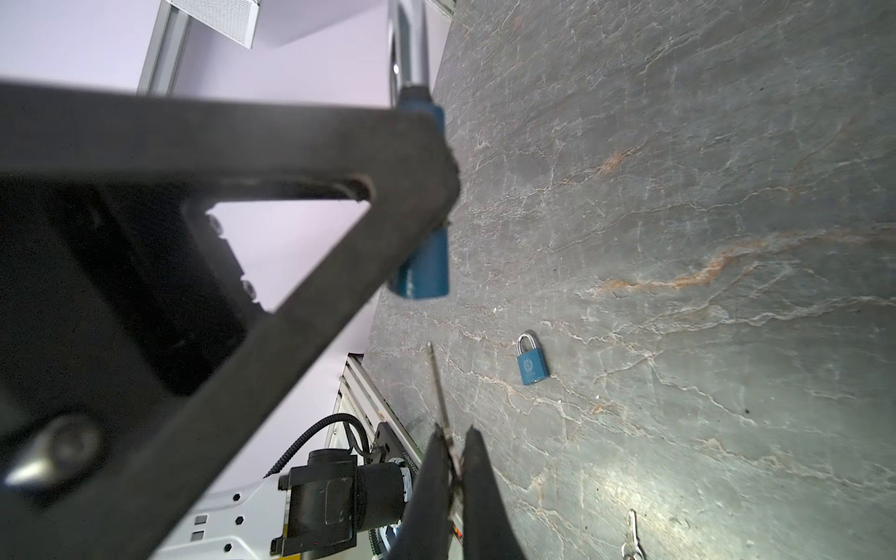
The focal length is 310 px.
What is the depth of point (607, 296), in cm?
24.7
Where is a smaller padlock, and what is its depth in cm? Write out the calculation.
Pixel: (533, 368)
Opposite edges: (524, 332), (536, 381)
Span in the image = √((536 − 524)² + (381 − 332)²) = 50 px
Actual span ≈ 4.6 cm
Distance = focal length × actual span / span in the image = 310 × 4.6 / 50 = 28.5 cm
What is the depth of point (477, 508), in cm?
6.4
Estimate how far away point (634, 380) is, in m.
0.219
